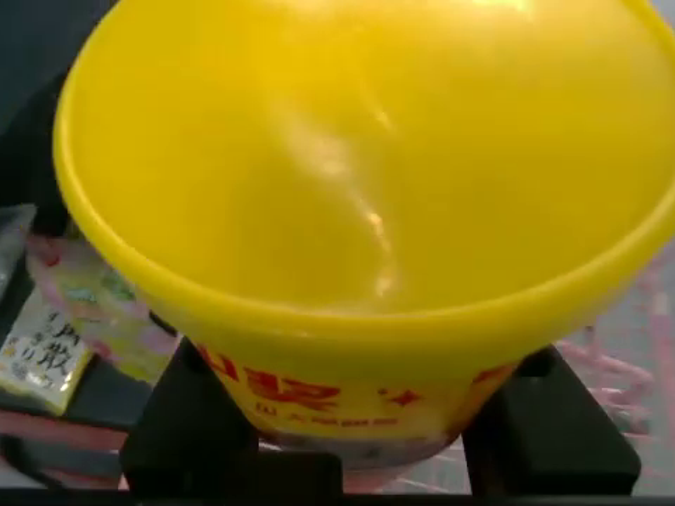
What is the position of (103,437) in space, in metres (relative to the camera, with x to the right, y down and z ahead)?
(-0.278, 0.219, 0.525)

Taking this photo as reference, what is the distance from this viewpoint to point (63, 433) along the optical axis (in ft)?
1.760

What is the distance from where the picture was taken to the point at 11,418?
1.784ft

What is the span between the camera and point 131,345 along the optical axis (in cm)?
45.4

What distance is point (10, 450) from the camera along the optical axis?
0.937m

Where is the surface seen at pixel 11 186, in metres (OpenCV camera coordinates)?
(-0.492, -0.101, 0.663)

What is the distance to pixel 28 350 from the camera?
54.7cm

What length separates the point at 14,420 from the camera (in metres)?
0.545

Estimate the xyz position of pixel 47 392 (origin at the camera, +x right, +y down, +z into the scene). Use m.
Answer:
(-0.347, 0.167, 0.526)

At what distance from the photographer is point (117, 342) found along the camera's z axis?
462 millimetres

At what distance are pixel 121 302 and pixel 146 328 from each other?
0.107 ft

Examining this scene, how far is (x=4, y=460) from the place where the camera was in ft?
3.093

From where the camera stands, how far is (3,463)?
95.1 cm
